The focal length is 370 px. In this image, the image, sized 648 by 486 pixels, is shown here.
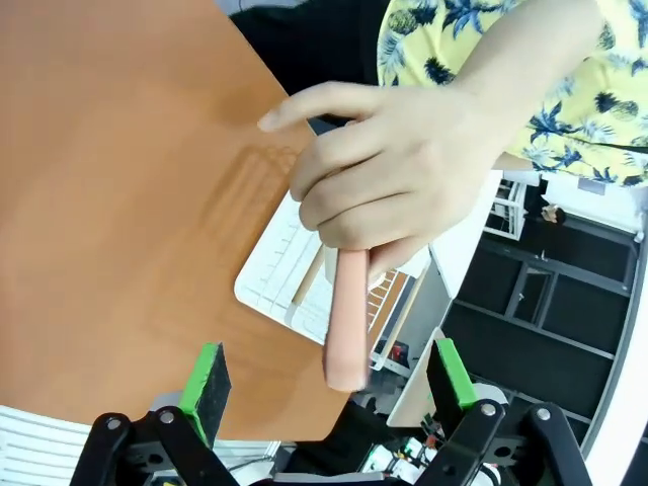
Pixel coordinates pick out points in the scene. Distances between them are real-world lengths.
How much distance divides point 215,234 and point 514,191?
165.27 inches

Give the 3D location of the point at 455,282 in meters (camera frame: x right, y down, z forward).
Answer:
(0.556, 0.145, 1.480)

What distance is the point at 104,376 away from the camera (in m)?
0.416

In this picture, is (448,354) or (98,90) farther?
(98,90)

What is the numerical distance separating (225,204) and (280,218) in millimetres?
114

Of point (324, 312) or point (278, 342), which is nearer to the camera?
point (278, 342)

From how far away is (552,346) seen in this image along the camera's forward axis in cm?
403.6

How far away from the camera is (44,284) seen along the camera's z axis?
32.8cm

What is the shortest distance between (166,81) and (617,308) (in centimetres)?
535.7

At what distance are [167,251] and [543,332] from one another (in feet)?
16.348

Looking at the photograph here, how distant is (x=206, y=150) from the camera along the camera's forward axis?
1.529ft

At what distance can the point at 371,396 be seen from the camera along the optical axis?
2.360m

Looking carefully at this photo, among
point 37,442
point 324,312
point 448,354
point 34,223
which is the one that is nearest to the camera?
point 448,354

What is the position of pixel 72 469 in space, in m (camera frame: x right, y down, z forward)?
(-0.452, 0.397, 0.461)

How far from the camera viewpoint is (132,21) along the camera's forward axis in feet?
1.059

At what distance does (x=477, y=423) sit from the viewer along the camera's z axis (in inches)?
4.14

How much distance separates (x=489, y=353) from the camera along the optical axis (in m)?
4.456

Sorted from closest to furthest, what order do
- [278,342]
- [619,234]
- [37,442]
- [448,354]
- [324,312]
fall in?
[448,354] < [37,442] < [278,342] < [324,312] < [619,234]

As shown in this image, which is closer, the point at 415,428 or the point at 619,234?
the point at 415,428

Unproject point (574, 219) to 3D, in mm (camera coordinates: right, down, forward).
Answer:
(3686, -431, 4507)

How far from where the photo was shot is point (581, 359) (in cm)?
374.5

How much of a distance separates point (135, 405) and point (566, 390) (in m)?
4.925

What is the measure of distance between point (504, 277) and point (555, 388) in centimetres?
172.9
